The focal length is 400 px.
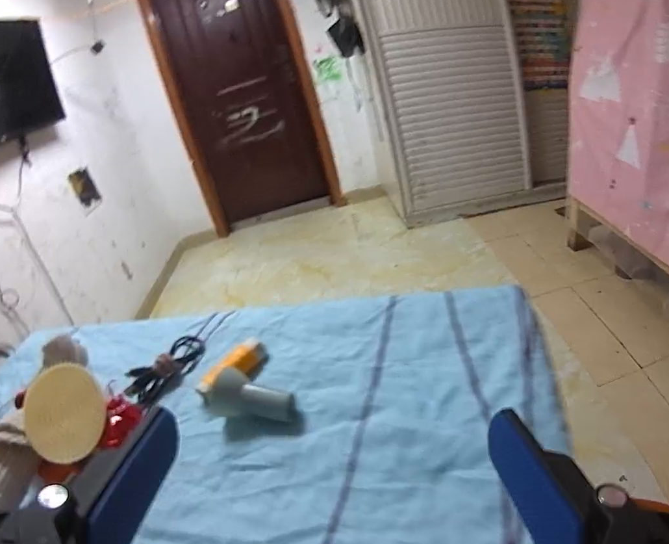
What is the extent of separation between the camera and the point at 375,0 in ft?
5.139

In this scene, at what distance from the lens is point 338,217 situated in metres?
2.510

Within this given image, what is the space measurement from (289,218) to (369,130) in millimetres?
796

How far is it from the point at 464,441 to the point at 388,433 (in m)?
0.042

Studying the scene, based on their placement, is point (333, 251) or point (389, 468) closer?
point (389, 468)

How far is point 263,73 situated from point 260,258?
1209mm

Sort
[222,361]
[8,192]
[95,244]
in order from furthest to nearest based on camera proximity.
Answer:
[95,244]
[8,192]
[222,361]

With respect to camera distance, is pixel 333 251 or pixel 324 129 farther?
pixel 324 129

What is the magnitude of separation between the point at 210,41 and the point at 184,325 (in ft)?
8.176

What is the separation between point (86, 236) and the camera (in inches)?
63.40

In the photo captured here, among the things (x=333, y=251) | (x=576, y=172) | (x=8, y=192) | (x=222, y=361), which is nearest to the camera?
(x=222, y=361)

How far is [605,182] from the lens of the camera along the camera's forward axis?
4.055 ft

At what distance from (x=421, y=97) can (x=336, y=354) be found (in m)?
1.846

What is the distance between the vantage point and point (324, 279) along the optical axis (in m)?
1.894

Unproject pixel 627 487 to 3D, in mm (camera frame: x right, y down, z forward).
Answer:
(737, 514, 688)

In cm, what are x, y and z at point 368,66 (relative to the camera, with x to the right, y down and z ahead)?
(16.8, -102.0, 179.4)

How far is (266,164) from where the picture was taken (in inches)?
102.15

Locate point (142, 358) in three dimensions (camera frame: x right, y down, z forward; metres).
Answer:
(-0.171, 0.074, 0.321)

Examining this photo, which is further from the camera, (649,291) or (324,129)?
(324,129)

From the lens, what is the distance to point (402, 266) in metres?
1.832

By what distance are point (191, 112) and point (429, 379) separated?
2605mm

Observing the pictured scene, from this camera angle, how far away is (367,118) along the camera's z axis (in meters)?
2.282

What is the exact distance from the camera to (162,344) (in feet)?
1.092
